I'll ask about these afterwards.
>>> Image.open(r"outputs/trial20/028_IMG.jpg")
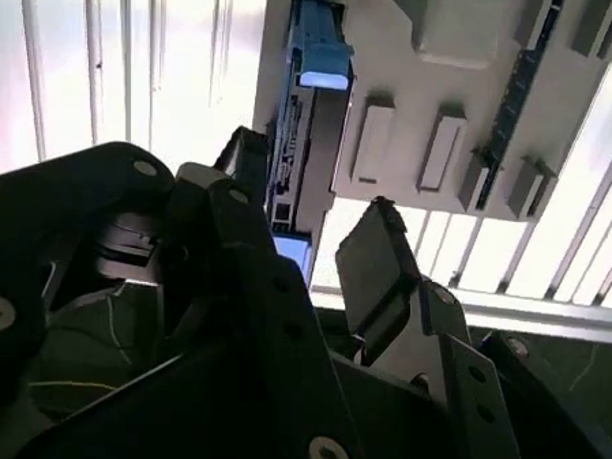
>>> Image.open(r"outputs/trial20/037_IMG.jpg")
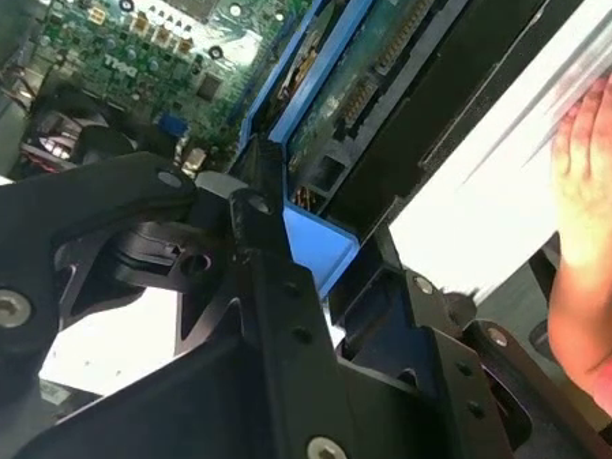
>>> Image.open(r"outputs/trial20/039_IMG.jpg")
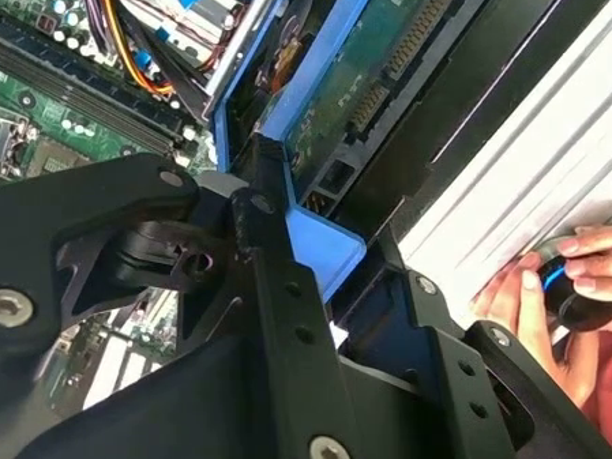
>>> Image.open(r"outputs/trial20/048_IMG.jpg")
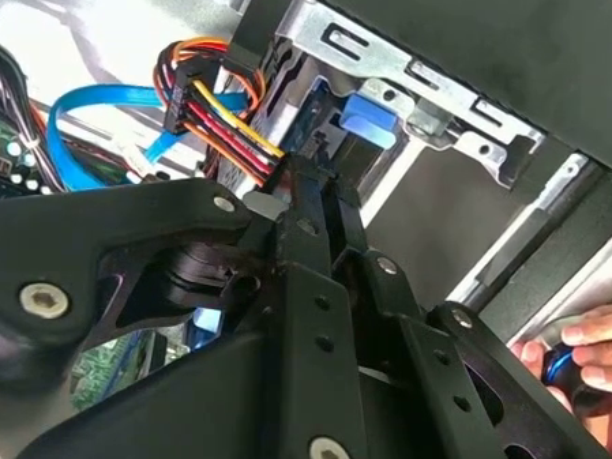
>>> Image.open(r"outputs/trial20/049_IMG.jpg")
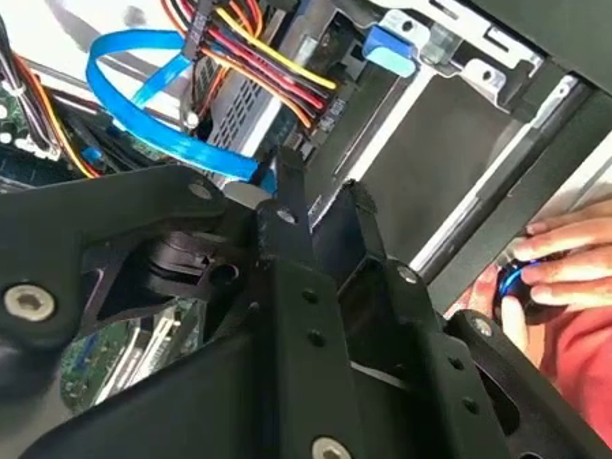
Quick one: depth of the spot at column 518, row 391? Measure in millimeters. 108
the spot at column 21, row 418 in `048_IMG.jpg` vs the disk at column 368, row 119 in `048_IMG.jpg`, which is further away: disk at column 368, row 119 in `048_IMG.jpg`
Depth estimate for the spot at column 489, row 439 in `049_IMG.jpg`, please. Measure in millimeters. 79
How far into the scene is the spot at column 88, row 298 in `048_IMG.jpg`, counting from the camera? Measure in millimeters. 73
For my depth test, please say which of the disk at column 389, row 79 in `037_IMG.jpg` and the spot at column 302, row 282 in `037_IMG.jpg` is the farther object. disk at column 389, row 79 in `037_IMG.jpg`
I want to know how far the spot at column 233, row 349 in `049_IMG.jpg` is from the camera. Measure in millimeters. 81
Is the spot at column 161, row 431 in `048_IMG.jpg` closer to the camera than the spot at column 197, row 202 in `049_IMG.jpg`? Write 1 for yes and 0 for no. 1
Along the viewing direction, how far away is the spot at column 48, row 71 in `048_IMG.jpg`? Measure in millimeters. 296
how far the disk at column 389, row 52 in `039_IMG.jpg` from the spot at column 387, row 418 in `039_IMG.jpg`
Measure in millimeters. 83
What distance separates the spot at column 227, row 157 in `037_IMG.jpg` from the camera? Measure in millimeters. 478
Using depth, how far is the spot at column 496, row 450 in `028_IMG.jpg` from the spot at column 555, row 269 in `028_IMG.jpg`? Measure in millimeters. 391
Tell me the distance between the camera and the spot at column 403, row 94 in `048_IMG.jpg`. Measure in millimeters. 157
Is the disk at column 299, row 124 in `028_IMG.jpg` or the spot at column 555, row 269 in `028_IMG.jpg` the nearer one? disk at column 299, row 124 in `028_IMG.jpg`
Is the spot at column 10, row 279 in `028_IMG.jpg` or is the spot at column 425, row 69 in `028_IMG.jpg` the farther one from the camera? spot at column 425, row 69 in `028_IMG.jpg`
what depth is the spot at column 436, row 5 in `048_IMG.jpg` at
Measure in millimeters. 131
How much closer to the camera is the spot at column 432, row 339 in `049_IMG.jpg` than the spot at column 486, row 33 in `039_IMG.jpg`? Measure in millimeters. 23
